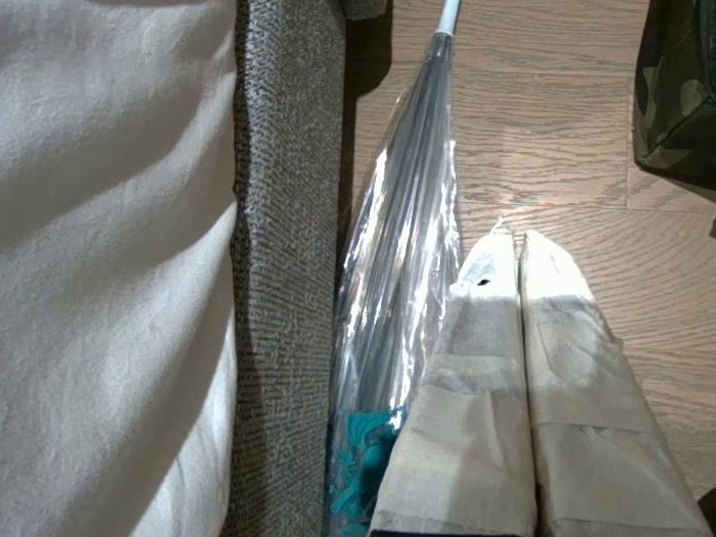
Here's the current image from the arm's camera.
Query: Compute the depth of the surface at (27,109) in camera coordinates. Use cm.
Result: 19.5 cm
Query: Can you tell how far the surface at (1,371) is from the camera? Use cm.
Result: 19.2 cm
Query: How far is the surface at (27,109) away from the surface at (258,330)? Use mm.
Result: 201 mm
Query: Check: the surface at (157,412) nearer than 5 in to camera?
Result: nope
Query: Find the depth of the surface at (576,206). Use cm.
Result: 66.9 cm
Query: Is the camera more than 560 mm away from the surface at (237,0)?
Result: nope
